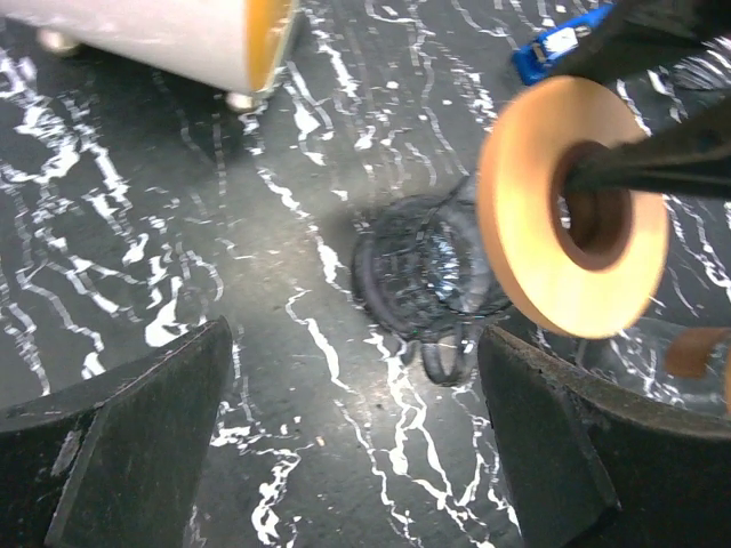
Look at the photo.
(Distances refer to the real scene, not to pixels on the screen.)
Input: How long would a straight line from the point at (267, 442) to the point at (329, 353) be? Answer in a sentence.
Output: The distance is about 7.7 cm.
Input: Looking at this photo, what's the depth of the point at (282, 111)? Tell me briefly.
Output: Estimated at 34.3 cm.
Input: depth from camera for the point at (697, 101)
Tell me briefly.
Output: Somewhere near 44.0 cm.
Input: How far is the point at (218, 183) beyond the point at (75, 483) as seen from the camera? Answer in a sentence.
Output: The point at (218, 183) is farther by 25.8 cm.
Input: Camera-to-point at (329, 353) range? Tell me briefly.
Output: Approximately 33.7 cm.
